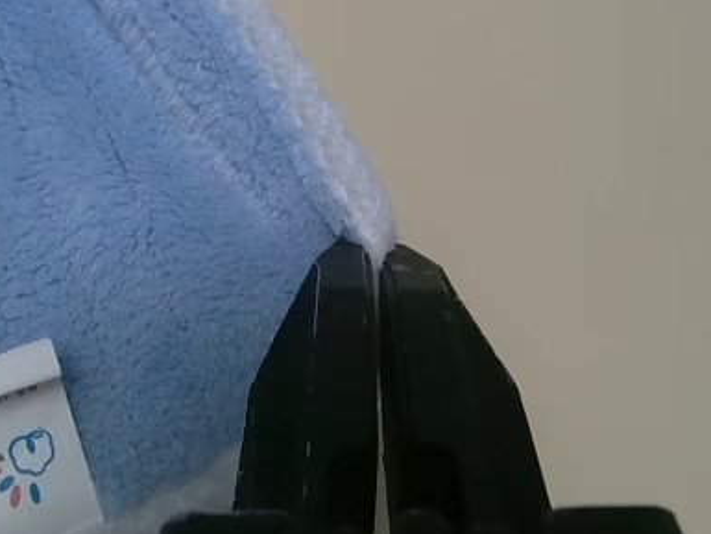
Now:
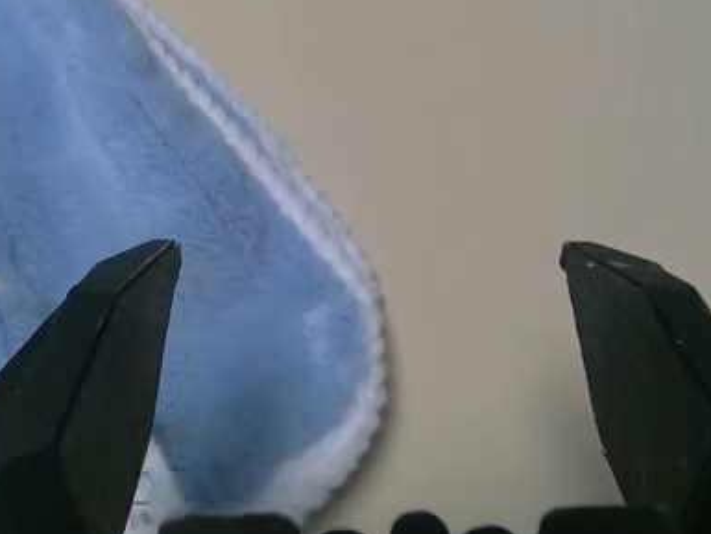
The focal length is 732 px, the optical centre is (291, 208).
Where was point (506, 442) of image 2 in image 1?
hidden
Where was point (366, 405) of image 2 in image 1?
hidden
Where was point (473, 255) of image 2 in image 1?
[439, 149]
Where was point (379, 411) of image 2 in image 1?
hidden
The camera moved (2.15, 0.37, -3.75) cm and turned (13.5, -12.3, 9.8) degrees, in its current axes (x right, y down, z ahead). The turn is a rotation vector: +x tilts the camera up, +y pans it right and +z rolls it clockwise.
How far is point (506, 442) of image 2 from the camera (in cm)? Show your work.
Match in image 1: hidden, so can't triangulate
Depth ≈ 17.0 cm
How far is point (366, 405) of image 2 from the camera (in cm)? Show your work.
Match in image 1: hidden, so can't triangulate
Depth ≈ 17.0 cm
